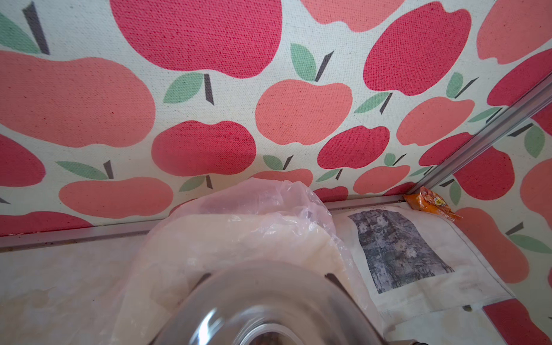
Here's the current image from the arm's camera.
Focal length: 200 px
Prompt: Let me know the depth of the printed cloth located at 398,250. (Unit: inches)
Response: 18.1 inches.

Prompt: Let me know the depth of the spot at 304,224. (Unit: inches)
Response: 9.2 inches.

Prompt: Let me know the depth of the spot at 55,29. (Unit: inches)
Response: 7.5 inches.

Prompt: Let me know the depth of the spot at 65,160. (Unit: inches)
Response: 11.7 inches.

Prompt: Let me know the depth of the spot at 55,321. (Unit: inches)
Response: 12.4 inches.

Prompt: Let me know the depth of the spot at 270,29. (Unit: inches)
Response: 10.0 inches.

